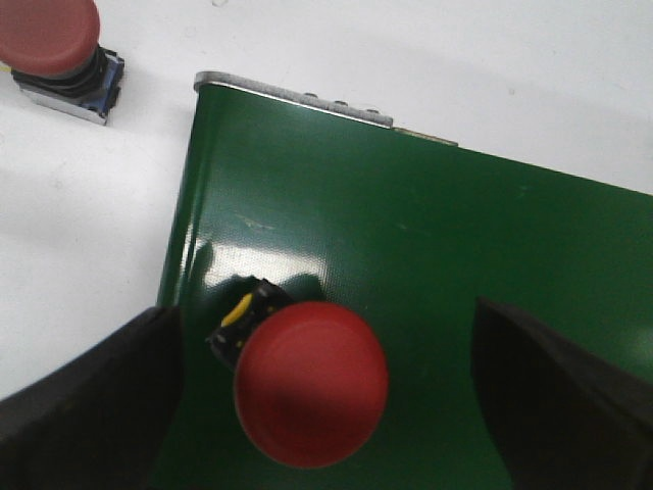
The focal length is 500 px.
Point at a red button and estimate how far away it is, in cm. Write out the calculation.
Position in the image: (311, 383)
Edge pixels: (244, 429), (358, 315)
Span in pixels = √((358 − 244)² + (429 − 315)²) = 161 px
Real span ≈ 4.0 cm
Distance = focal length × real span / span in pixels = 500 × 4.0 / 161 = 12.4 cm
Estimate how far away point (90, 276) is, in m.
0.239
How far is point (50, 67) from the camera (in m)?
0.175
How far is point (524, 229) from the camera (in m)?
0.224
